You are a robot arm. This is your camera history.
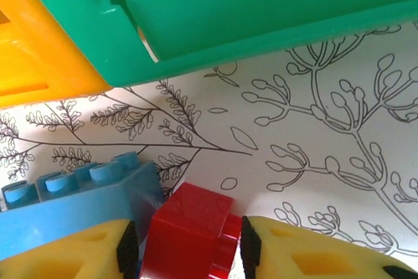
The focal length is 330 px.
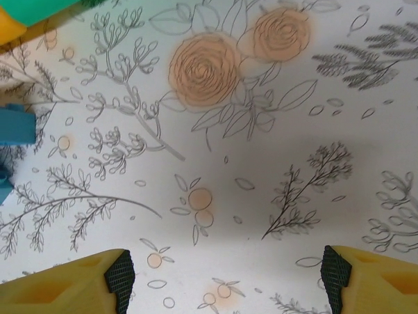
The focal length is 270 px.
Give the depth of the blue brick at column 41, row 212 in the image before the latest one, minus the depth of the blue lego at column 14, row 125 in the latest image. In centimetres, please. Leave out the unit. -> -5.6
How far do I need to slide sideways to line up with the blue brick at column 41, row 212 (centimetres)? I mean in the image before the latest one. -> left 4.6
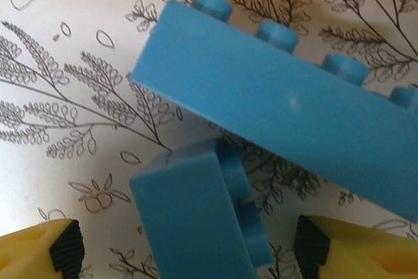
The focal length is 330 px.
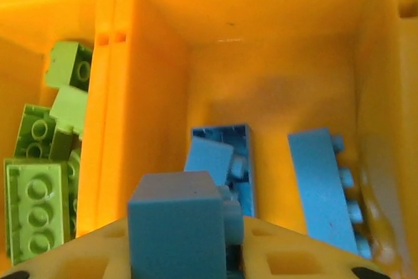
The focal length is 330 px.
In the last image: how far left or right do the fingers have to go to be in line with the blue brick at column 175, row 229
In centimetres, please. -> left 0.3
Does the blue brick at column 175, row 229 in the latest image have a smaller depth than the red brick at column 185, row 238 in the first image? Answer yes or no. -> Yes
